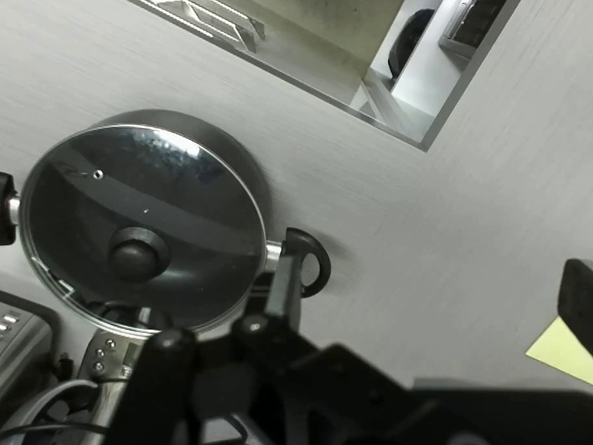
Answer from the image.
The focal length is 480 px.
Input: Estimate how far from the lens point x=499, y=85 is.
Output: 51.5 centimeters
Input: Where along the depth axis is point x=378, y=244, counting from the camera?
Output: 60.9 centimeters
Input: How long would a straight line from point x=499, y=85 to point x=378, y=244 be?
Output: 23.9 centimeters
Input: Which is nearer to us in this shot, point x=219, y=159 or point x=26, y=76?
Output: Point x=219, y=159
Input: From this vantage point, how far off is point x=577, y=221?
Output: 58.1 centimeters
